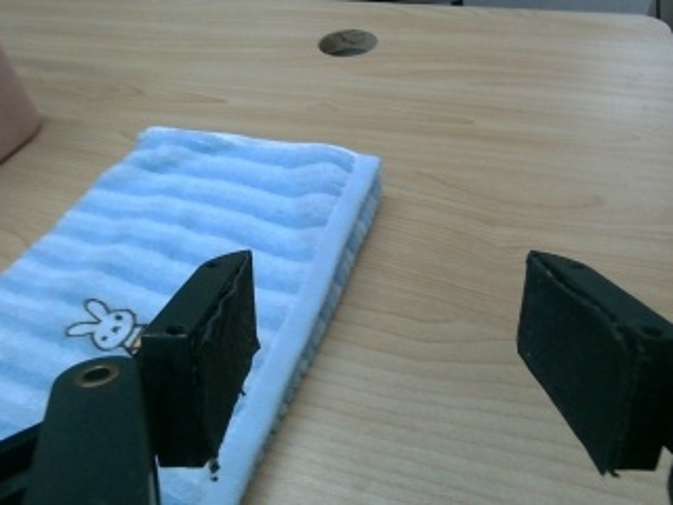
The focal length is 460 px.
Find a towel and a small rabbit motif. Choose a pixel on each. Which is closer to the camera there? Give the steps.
Towel: pixel (211, 194), depth ~ 23.7 cm
Small rabbit motif: pixel (114, 331), depth ~ 18.7 cm
Compare the depths: 18.7 < 23.7
Answer: small rabbit motif
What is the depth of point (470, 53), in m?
0.349
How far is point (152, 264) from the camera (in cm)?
20.9
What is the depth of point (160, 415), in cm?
7.1
